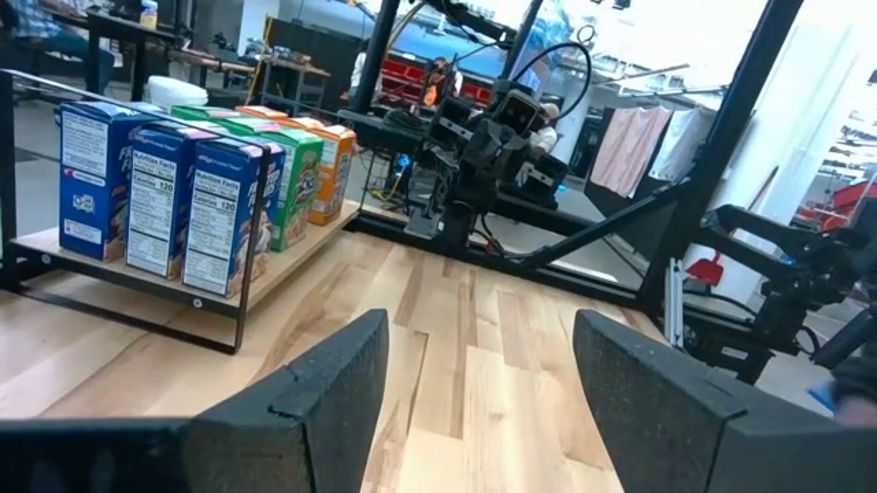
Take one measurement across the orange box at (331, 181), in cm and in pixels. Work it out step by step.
Real span ≈ 12.7 cm
Opposite edges: (331, 221), (333, 126)
Span in the image = sqrt((333 - 331)^2 + (221 - 126)^2) = 95 px
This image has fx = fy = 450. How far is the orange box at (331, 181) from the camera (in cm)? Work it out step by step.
Distance = focal length * real span / span in the image = 450 * 12.7 / 95 = 60.2 cm
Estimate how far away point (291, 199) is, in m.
0.466
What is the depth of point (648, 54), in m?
3.944
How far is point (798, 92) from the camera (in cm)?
335.2
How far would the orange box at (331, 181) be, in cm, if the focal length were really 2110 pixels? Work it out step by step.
Distance = focal length * real span / span in the image = 2110 * 12.7 / 95 = 282.1 cm
